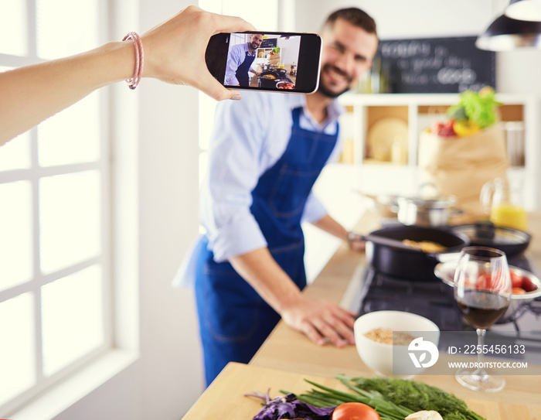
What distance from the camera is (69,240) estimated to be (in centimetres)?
160

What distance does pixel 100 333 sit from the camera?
177cm

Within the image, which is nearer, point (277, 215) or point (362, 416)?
point (362, 416)

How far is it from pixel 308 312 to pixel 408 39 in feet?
11.3

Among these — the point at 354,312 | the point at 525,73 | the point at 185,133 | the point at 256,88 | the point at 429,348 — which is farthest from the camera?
the point at 525,73

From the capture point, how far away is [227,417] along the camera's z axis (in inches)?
28.7

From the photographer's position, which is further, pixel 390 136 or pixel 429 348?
pixel 390 136

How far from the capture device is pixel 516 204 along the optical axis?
1994 mm

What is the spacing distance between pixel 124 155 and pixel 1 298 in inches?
24.4

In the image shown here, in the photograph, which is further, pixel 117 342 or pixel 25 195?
pixel 117 342

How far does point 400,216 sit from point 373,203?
30 cm

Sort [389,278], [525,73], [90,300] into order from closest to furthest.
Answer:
[389,278], [90,300], [525,73]

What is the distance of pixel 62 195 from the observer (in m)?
1.56

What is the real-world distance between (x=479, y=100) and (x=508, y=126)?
63.2 inches

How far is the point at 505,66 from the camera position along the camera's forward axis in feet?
12.5

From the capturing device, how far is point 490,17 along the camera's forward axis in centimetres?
379

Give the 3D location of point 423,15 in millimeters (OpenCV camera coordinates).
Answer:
(1207, -1533, 3951)

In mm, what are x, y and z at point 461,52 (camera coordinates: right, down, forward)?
(1458, -1207, 3842)

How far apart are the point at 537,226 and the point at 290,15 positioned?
89.1 inches

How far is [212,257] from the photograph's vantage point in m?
1.47

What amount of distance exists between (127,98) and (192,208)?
61cm

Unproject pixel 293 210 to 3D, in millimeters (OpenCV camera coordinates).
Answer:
(73, 0, 1609)

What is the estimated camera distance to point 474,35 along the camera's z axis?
3.83m
